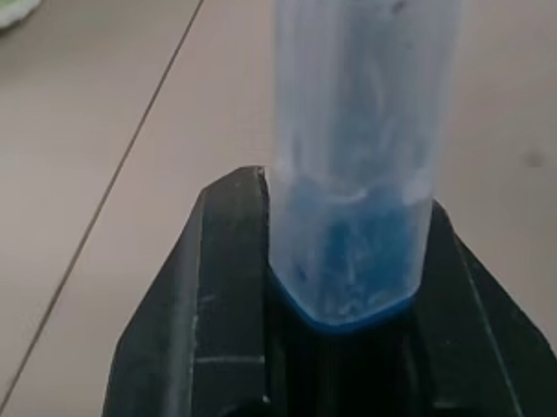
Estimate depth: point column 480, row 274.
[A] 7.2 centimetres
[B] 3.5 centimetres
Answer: [A]
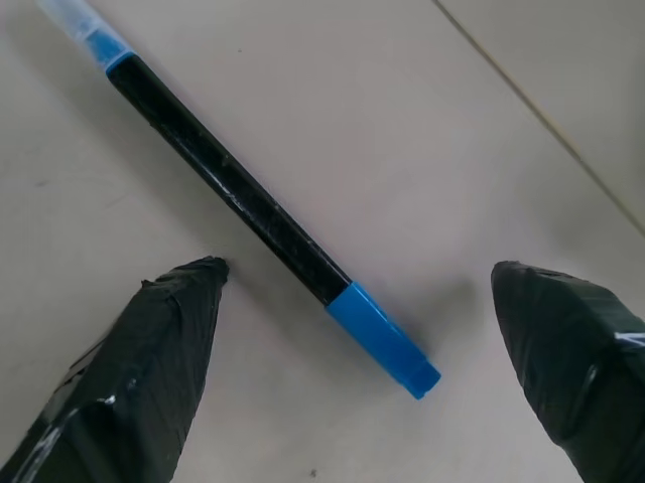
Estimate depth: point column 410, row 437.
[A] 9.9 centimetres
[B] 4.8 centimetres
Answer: [A]
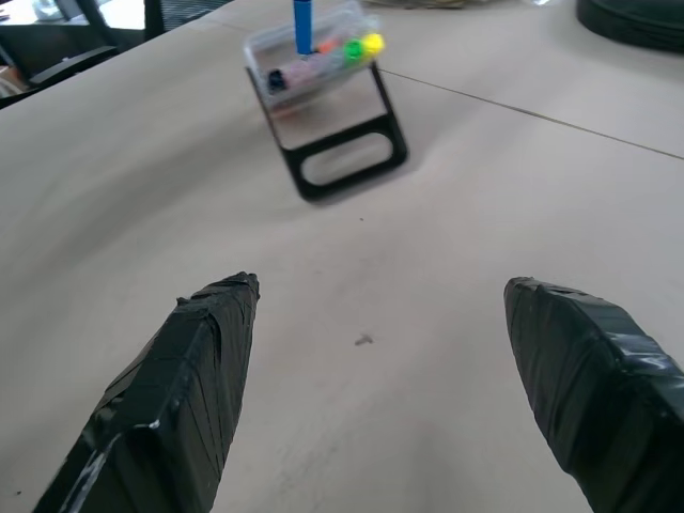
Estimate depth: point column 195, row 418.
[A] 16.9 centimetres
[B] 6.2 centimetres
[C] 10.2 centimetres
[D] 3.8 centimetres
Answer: [B]
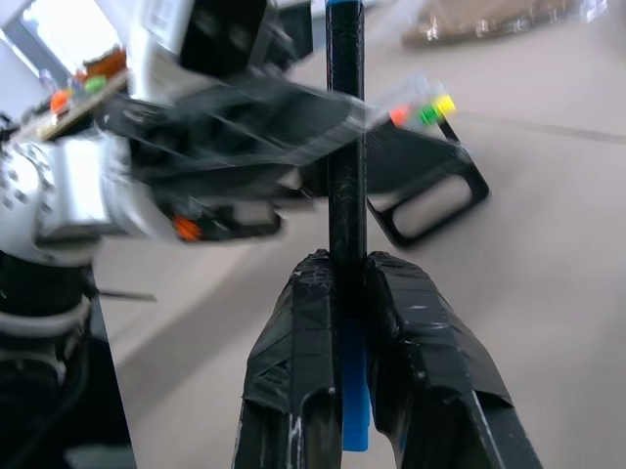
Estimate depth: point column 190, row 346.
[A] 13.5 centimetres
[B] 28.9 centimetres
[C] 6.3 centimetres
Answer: [B]
